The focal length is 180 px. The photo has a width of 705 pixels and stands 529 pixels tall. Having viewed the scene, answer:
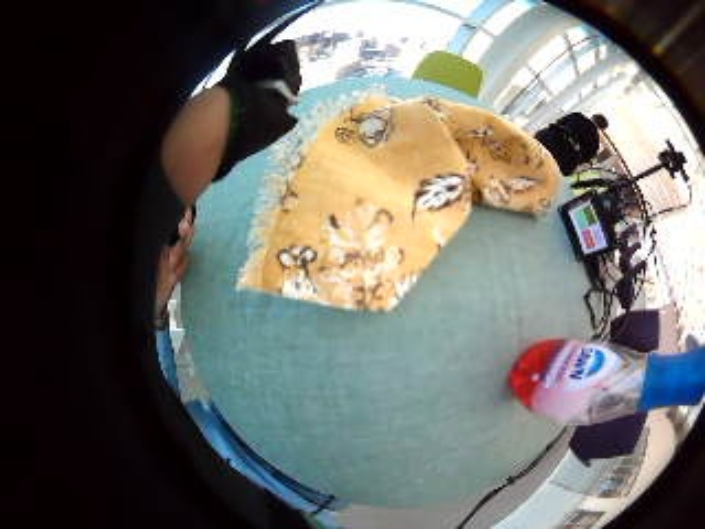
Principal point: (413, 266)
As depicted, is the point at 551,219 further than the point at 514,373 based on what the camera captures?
Yes

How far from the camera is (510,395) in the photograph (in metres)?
0.154

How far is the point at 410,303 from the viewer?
15.6cm

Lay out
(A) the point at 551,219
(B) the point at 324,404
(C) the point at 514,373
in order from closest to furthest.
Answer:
(B) the point at 324,404 < (C) the point at 514,373 < (A) the point at 551,219

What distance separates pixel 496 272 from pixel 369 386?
174 millimetres

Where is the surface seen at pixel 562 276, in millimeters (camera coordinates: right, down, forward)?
(249, 17, 232)

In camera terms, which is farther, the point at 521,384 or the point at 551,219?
the point at 551,219

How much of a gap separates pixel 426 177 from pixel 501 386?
0.220m

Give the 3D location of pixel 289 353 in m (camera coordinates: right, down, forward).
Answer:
(-0.101, 0.072, 0.114)

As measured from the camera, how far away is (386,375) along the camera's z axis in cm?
13.2

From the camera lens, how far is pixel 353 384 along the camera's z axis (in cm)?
12.2

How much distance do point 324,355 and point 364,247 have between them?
0.304 ft

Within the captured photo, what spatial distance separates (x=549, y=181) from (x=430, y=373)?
26.5cm

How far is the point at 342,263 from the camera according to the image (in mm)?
114

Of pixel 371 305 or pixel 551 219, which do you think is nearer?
pixel 371 305

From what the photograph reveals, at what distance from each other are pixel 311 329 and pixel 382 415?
95 mm

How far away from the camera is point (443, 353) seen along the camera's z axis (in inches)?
5.90

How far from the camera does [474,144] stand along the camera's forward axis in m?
0.146

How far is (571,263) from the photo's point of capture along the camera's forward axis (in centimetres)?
25.5

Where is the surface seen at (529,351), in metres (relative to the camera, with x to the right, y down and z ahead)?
(0.136, 0.099, 0.167)

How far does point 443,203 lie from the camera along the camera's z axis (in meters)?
0.138

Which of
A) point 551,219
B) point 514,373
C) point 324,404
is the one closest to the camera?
point 324,404

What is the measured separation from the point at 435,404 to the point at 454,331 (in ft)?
0.239
